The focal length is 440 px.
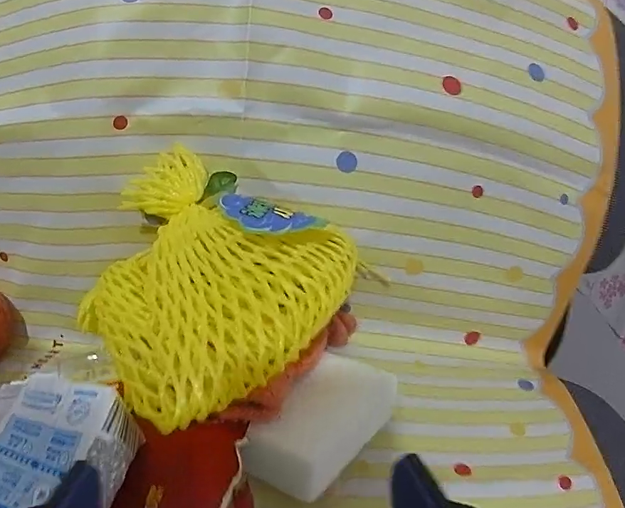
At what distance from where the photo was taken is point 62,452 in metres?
0.157

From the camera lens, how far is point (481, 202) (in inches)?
12.40

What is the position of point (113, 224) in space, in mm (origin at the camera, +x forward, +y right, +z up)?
(291, -140, 25)

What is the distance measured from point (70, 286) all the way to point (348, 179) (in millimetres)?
225

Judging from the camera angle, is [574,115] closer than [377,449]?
No

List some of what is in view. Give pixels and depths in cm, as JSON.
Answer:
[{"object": "milk carton", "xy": [38, 450], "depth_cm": 15.8}]

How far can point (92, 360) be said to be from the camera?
30.4 centimetres

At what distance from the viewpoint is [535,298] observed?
1.144 ft

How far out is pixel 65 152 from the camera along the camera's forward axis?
264 mm

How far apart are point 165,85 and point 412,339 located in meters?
0.271

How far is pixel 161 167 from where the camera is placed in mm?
274

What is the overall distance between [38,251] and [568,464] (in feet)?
1.414

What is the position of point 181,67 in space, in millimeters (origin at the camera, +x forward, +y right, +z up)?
(262, -79, 126)

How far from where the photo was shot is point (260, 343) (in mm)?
199

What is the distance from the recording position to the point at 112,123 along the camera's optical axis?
0.264 metres

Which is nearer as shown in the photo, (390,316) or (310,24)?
(310,24)

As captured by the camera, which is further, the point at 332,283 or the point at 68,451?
the point at 332,283

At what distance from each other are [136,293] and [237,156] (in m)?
0.114
